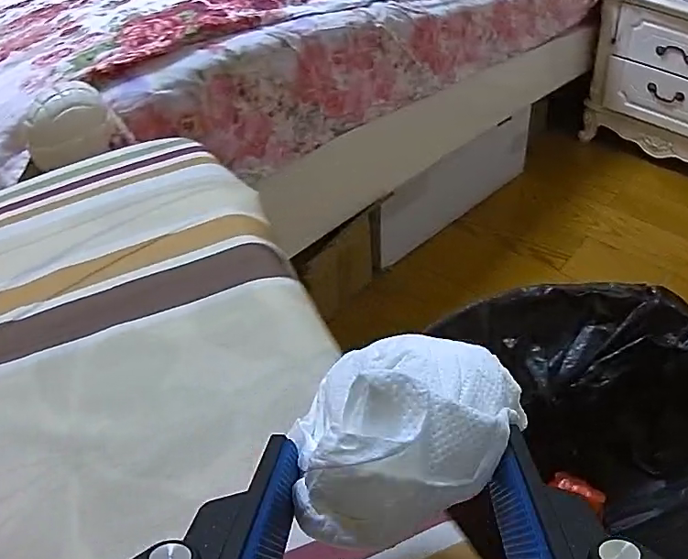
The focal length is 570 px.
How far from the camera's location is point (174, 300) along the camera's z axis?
0.785 ft

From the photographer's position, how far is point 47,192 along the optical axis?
334 millimetres

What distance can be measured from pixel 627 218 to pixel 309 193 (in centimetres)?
96.4

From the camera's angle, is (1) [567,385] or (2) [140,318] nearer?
(2) [140,318]

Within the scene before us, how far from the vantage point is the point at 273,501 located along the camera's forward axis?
9.3cm

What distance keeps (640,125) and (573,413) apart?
159.0 cm

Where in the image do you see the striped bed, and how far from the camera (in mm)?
(129,327), 227 mm

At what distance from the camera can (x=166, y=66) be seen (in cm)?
60.9

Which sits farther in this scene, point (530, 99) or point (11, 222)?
point (530, 99)

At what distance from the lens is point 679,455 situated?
31.5cm

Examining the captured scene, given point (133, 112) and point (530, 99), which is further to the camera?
point (530, 99)

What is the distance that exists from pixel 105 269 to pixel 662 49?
66.81 inches

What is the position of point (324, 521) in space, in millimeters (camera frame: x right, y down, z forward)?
(-4, 46, 101)

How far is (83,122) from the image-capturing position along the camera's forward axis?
0.49 meters

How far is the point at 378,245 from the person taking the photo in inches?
46.38

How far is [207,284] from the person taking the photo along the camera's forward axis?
0.810ft

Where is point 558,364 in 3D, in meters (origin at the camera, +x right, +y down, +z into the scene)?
(0.131, 0.051, 0.325)

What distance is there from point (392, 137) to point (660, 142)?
3.589 ft
